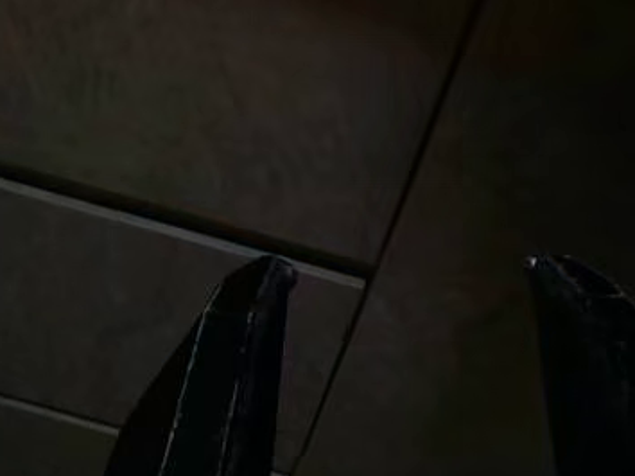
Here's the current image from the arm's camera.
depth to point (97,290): 42.4 centimeters.
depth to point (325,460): 51.0 centimeters.
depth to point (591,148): 30.1 centimeters.
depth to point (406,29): 27.9 centimeters.
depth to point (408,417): 45.8 centimeters.
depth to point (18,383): 50.8 centimeters.
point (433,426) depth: 45.9 centimeters.
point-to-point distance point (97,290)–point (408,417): 20.1 centimeters.
